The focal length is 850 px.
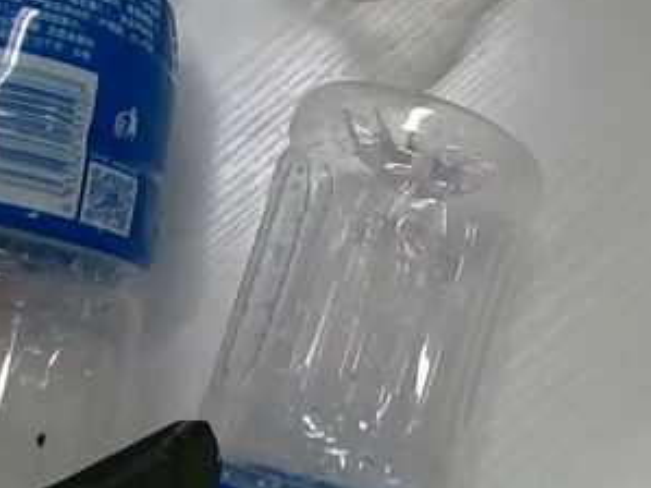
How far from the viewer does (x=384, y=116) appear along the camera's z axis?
247 millimetres

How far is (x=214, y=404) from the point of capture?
0.236 meters

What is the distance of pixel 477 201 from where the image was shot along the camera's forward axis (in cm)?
24.7

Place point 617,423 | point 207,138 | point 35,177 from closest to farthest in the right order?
point 35,177
point 617,423
point 207,138

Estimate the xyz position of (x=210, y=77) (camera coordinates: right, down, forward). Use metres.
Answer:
(-0.032, -0.047, 0.260)

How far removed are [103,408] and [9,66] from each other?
7.8cm

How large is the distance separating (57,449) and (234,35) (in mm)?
128

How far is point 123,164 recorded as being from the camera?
8.13 inches

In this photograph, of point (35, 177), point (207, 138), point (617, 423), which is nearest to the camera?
point (35, 177)

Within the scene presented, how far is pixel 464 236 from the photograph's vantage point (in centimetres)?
24.5

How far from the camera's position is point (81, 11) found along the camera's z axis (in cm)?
20.4

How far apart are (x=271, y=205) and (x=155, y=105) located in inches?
1.78

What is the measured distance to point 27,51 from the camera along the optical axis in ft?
0.650

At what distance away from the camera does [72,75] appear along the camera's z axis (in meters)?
0.201

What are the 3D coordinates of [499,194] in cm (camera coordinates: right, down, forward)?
(5.1, -1.4, 24.8)

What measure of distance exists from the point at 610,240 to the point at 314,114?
0.306 feet

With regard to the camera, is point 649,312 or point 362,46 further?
point 362,46

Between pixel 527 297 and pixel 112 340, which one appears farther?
pixel 527 297

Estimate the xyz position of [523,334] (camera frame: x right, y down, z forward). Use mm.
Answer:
(57, 26, 240)

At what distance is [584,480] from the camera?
230 millimetres

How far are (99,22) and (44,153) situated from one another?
0.033 metres

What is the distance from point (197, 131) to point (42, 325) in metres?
0.080

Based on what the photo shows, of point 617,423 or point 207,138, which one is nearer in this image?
point 617,423
